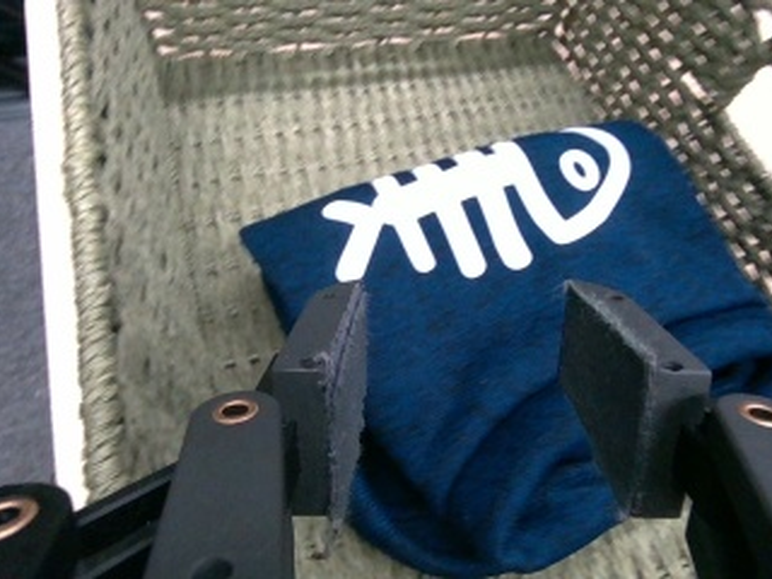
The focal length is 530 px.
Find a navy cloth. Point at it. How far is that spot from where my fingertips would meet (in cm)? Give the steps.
Where the fingertips would meet: pixel (464, 324), depth ≈ 11.4 cm
Navy cloth: pixel (464, 235), depth ≈ 21.4 cm
Forward = object depth − fingertip depth = 21.4 − 11.4 = 10.0 cm
Right of the fingertips ≈ 0.8 cm
Down from the fingertips ≈ -3.0 cm
Total distance = √(forward² + right² + down²) = √(10.0² + 0.8² + (-3.0)²) = 10.5 cm
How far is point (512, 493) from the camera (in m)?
0.160
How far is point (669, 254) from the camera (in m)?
0.226
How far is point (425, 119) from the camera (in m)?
0.310
